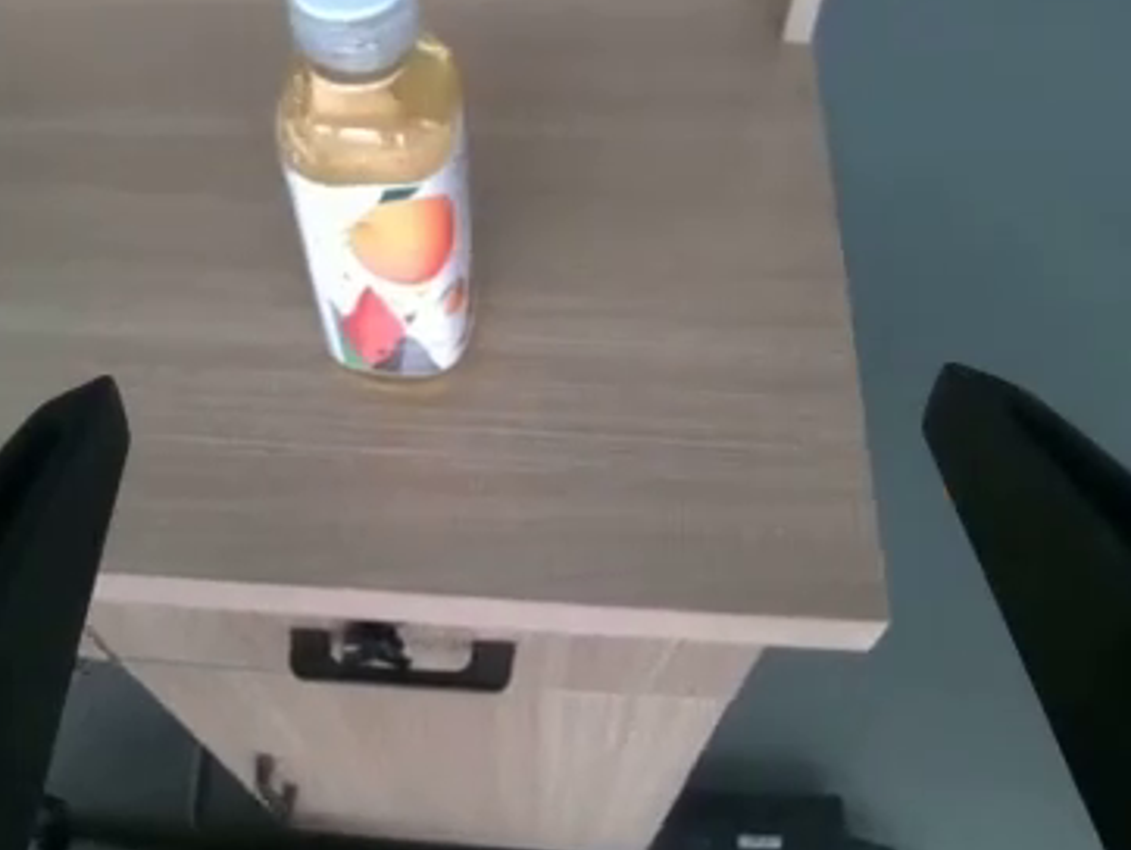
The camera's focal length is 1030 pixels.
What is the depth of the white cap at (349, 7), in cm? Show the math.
Real size ≈ 3.9 cm
Opposite edges: (288, 7), (417, 7)
Size in the image = 417 - 288 = 129 px
Depth = focal length · real size / size in the image = 1030 · 3.9 / 129 = 31.1 cm
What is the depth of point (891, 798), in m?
1.044
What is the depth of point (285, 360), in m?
0.471
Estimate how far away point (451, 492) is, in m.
0.433
